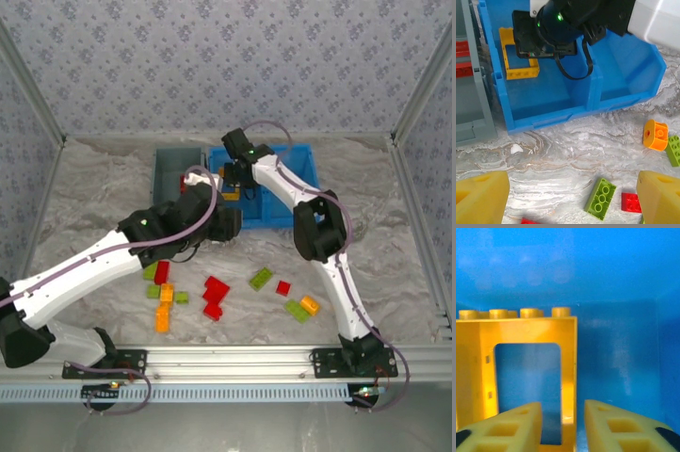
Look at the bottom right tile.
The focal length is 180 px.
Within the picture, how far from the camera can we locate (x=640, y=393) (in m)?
0.12

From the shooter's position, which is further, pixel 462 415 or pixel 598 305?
pixel 598 305

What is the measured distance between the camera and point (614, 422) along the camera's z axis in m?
0.07

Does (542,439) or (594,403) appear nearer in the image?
(594,403)

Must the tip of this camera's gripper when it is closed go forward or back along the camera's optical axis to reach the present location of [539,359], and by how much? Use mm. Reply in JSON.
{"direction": "forward", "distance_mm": 34}

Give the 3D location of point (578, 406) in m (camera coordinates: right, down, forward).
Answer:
(0.007, 0.046, 0.126)

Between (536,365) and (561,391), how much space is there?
2.7 cm

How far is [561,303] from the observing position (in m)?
0.12

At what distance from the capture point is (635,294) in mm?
113

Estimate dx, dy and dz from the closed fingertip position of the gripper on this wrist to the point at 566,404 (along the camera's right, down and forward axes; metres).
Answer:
(0.001, 0.005, 0.022)

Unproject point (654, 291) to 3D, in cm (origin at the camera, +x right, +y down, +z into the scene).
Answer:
(5.0, -2.8, 10.8)

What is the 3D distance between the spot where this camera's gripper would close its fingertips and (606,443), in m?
0.04

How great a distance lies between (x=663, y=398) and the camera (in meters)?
0.12

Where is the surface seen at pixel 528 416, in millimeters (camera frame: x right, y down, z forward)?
(-16, 31, 72)

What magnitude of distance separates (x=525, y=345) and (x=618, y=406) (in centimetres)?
7.6

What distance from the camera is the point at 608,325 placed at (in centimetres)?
12.3

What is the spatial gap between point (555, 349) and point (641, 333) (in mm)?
58

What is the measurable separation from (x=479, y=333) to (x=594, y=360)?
0.251 feet

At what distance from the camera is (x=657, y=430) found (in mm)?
62

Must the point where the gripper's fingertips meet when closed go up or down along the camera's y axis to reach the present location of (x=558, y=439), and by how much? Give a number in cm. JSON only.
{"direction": "down", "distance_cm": 3.4}

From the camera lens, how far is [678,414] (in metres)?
0.11

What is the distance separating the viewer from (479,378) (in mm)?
112

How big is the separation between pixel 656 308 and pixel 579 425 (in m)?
0.09

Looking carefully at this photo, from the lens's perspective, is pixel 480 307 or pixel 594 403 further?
pixel 480 307
